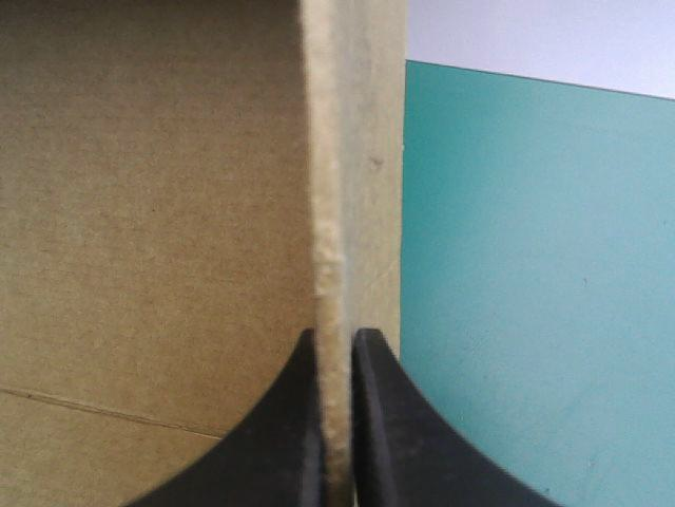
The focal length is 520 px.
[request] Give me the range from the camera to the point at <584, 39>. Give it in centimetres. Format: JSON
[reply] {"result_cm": 58.3}
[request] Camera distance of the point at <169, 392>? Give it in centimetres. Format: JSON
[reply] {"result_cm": 18.3}
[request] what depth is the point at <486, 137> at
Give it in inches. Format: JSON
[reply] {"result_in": 21.7}
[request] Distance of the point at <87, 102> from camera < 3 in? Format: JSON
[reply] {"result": false}
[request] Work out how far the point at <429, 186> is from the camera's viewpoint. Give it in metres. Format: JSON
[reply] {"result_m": 0.539}
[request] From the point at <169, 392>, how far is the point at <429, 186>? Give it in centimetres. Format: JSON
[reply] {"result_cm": 40.1}
